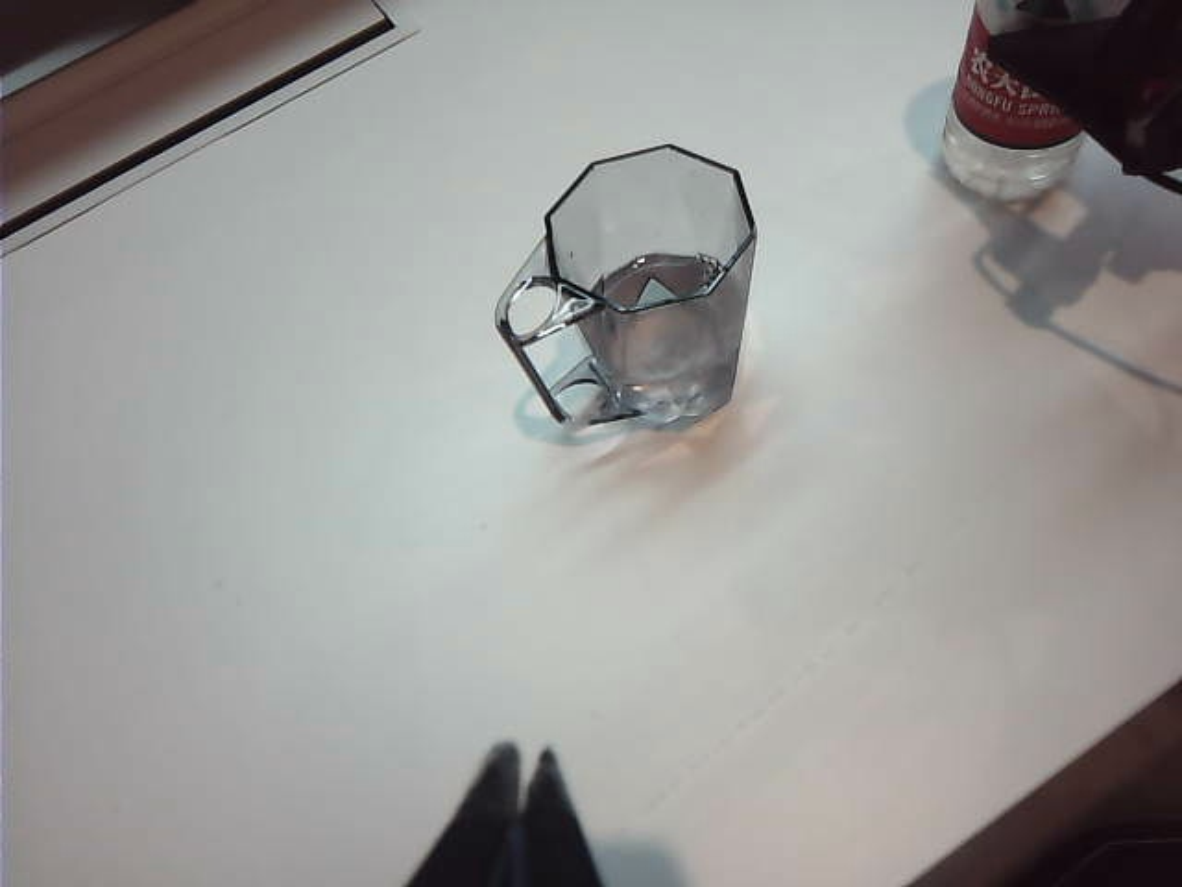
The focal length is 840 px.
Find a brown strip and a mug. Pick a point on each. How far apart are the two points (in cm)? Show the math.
Brown strip: pixel (167, 93), depth ≈ 56.6 cm
Mug: pixel (652, 278), depth ≈ 39.0 cm
Gap across the image ≈ 35.4 cm
Depth gap = 56.6 - 39.0 = 17.6 cm
Distance = sqrt(gap across the image^2 + depth gap^2) = sqrt(35.4^2 + 17.6^2) = 39.5 cm
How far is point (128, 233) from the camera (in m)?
0.509
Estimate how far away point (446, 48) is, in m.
0.543
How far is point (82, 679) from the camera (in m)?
0.380
